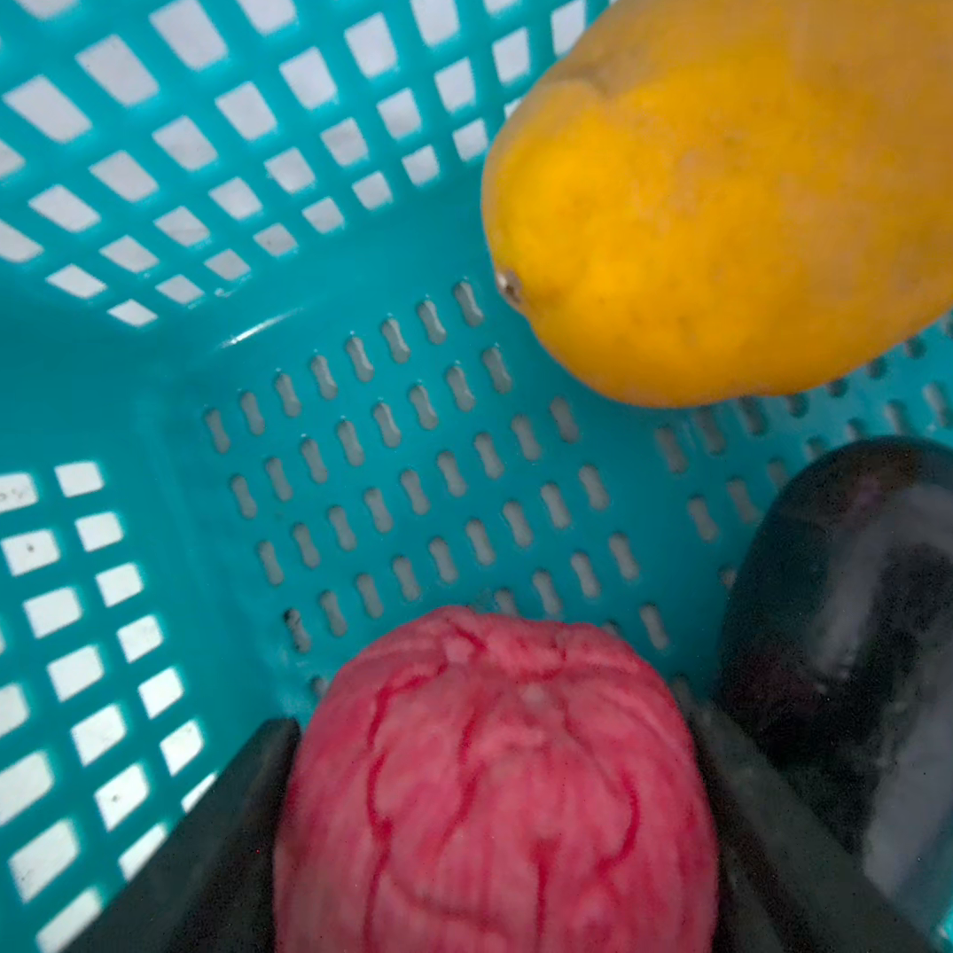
Is the gripper situated to the left of the teal basket @ (x=110, y=404)? Answer yes or no.
no

Horizontally in the photo, is the path from the teal basket @ (x=110, y=404) to the eggplant @ (x=884, y=626) to the right or to the left?
right

quick one: in the image, would the teal basket @ (x=110, y=404) go down or up to get to the eggplant @ (x=884, y=626)?
down

